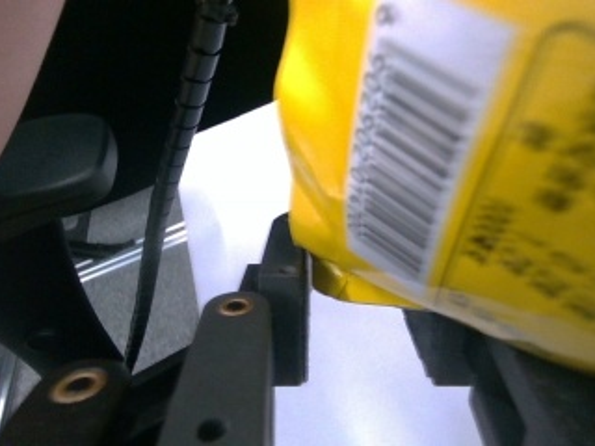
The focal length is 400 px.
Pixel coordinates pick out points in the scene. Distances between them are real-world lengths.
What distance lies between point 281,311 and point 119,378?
30mm

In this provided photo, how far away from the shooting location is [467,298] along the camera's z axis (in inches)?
2.38

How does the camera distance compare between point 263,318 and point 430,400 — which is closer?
point 263,318

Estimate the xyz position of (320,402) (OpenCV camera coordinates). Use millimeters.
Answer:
(11, 86, 193)

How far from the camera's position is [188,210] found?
31.0 cm

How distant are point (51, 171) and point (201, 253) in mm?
99

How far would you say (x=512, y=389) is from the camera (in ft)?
0.194

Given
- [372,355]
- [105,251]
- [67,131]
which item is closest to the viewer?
[372,355]

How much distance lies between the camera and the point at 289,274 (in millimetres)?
82

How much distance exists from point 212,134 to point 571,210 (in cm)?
34.0

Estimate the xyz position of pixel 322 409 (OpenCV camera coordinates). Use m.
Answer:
(0.012, 0.089, 0.191)

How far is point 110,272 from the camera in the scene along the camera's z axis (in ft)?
3.999

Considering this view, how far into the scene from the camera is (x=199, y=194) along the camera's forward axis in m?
0.319

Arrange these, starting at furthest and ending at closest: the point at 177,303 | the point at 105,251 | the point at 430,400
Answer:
the point at 105,251
the point at 177,303
the point at 430,400

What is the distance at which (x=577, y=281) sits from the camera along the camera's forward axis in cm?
5.9

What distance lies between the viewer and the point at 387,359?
0.197 meters

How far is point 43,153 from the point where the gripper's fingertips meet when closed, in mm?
209

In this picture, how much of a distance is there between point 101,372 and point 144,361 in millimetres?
1058

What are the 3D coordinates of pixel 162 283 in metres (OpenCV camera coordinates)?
(-0.378, 0.170, 1.159)

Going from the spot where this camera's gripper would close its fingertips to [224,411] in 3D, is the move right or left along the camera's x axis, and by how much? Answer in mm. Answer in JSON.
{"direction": "left", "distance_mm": 25}

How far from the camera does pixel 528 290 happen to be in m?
0.058

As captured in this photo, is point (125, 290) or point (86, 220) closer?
point (125, 290)

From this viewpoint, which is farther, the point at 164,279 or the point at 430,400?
the point at 164,279

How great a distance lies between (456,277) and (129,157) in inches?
47.40

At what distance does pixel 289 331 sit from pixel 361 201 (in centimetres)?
3.3

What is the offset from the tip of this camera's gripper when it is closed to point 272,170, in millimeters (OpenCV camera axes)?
(-35, -49, 202)

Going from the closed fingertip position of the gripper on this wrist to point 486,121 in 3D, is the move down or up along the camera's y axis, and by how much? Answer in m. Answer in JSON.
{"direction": "up", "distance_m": 0.020}
